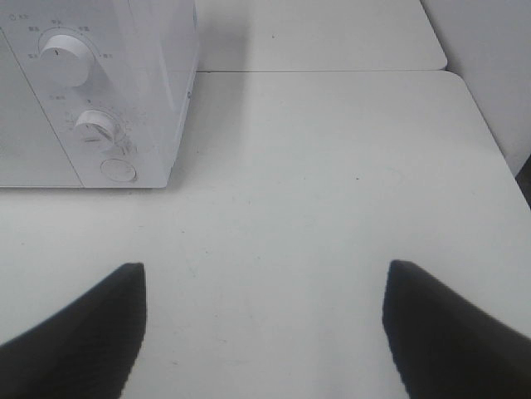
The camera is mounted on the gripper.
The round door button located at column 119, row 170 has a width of 0.035 metres.
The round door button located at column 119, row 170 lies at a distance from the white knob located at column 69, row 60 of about 0.146 metres.
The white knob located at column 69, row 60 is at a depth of 0.322 metres.
